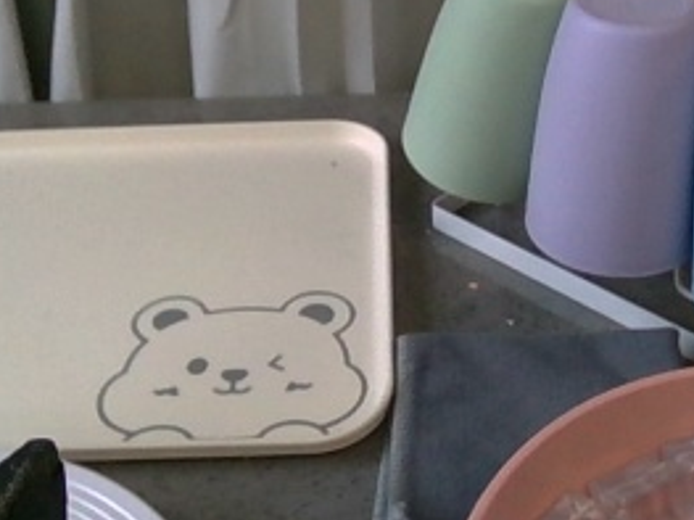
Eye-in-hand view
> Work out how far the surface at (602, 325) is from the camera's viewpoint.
Roughly 47.8 centimetres.
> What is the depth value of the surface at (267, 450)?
Roughly 42.7 centimetres.
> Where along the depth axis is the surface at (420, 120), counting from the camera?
Roughly 49.1 centimetres.
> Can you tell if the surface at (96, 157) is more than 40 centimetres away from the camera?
Yes.
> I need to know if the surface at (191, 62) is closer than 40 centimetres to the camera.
No.
